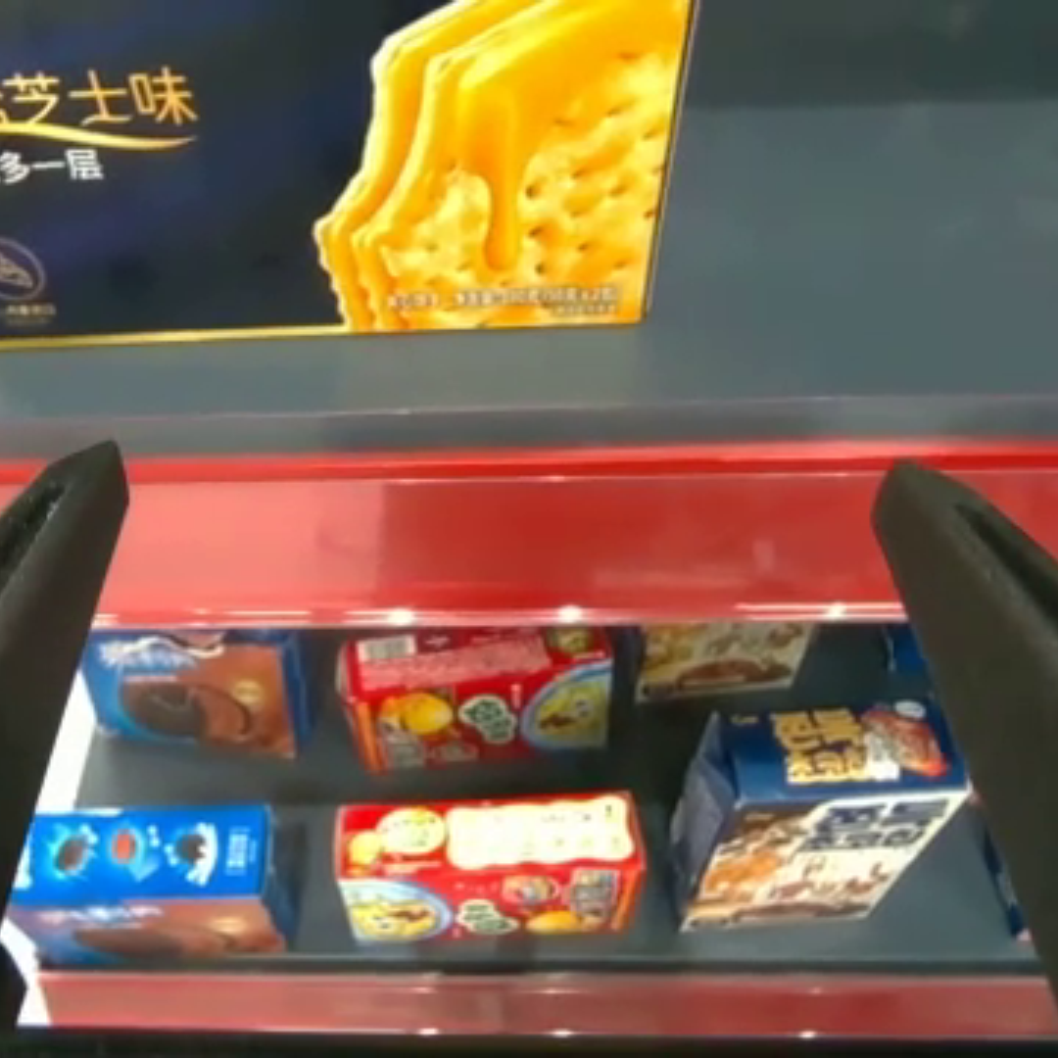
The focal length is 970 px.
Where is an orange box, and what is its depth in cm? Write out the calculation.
Location: (459, 868)
Edges: (339, 876), (642, 860)
Size in the image = √((642 − 339)² + (876 − 860)²) = 303 px
Real size ≈ 14.4 cm
Distance = focal length × real size / size in the image = 970 × 14.4 / 303 = 46.1 cm
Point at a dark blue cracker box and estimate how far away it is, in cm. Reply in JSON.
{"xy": [151, 883], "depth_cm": 45.4}
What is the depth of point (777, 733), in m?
0.423
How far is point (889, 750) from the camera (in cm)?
41.4
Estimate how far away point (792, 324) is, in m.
0.223
